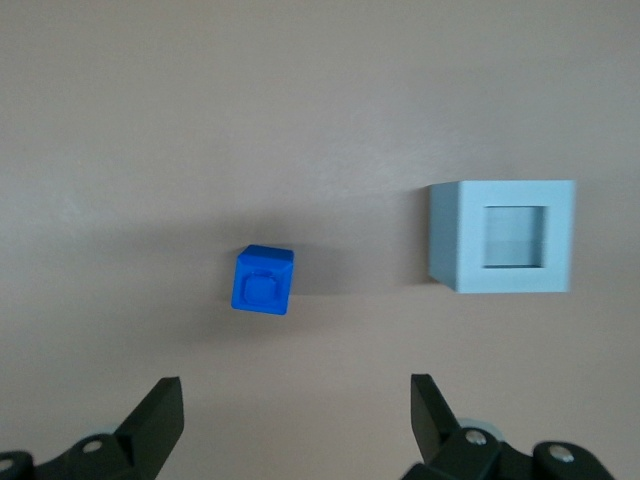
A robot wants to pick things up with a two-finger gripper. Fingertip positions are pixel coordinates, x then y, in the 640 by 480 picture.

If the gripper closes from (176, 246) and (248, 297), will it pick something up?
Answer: No

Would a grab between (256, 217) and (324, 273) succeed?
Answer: No

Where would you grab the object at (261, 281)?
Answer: [[226, 274], [303, 287]]

